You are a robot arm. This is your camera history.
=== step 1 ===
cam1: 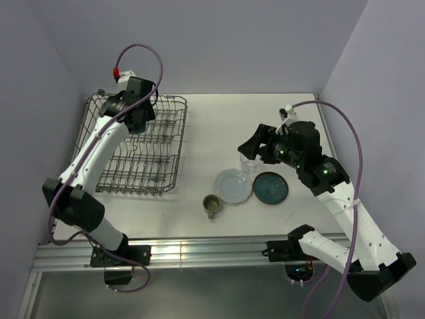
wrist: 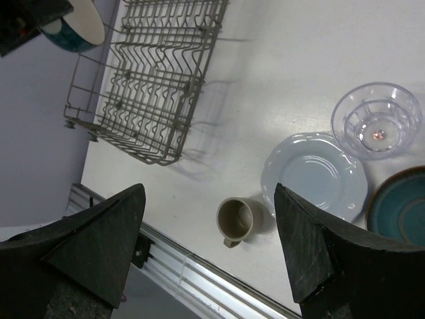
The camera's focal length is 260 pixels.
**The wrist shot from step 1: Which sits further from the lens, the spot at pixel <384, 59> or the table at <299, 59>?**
the table at <299, 59>

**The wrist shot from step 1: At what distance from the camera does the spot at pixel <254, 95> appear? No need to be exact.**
46 cm

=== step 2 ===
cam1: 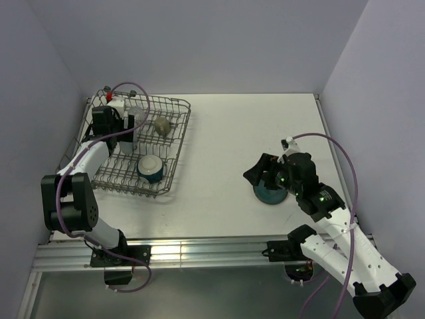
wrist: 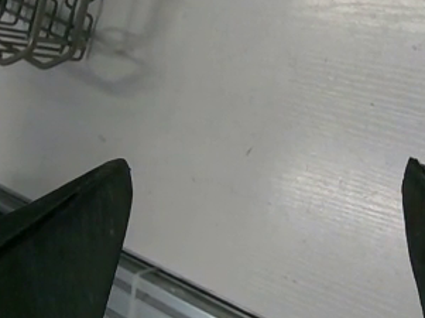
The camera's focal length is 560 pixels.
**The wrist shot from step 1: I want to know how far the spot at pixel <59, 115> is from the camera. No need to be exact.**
73 cm

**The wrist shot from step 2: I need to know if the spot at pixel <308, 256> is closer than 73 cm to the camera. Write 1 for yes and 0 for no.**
1

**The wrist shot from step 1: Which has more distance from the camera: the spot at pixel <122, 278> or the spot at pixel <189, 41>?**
the spot at pixel <189, 41>

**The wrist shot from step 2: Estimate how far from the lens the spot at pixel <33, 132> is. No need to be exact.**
58 cm

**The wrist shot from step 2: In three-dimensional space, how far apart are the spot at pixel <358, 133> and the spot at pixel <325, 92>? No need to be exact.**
3 cm

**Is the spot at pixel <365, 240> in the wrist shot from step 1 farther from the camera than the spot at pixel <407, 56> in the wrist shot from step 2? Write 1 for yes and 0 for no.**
0

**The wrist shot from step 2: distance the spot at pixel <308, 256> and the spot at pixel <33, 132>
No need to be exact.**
33 cm

